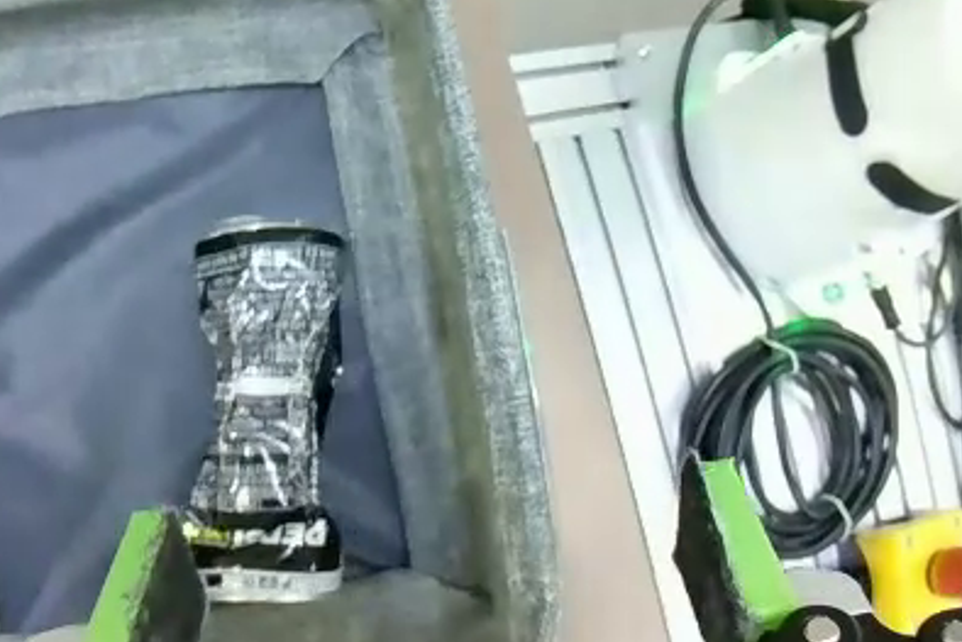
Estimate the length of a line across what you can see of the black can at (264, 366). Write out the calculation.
Physical size ≈ 12.8 cm
Opposite edges: (263, 602), (266, 221)
Size in the image = √((266 - 263)² + (602 - 221)²) = 381 px
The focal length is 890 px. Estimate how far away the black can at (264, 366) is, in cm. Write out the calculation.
Depth = focal length × physical size / size in the image = 890 × 12.8 / 381 = 29.9 cm
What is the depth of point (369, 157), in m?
0.360
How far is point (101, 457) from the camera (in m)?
0.319
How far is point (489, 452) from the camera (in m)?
0.290
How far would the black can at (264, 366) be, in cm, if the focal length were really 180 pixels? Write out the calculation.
Depth = focal length × physical size / size in the image = 180 × 12.8 / 381 = 6.0 cm
